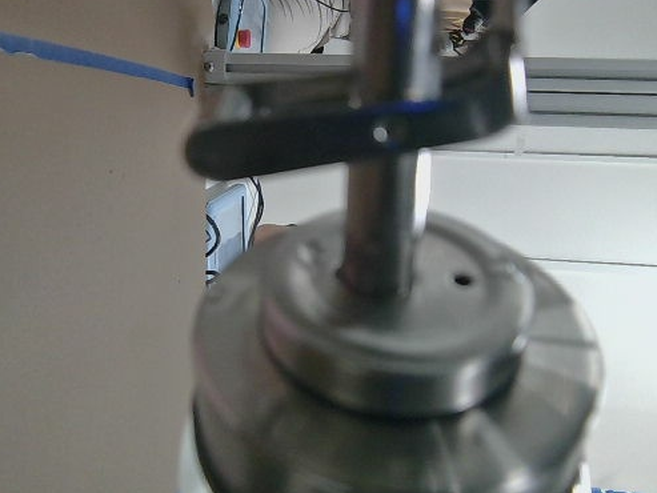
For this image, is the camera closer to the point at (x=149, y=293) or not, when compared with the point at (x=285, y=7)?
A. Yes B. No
A.
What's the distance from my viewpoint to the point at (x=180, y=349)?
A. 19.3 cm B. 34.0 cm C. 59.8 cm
C.
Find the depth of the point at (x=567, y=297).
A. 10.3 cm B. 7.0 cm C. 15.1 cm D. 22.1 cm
C.
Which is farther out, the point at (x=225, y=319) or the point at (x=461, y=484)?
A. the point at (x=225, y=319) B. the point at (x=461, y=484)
A.
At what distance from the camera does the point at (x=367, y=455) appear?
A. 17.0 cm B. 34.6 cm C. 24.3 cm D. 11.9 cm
D.
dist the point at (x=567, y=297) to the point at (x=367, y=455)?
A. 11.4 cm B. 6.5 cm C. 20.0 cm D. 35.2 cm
B.
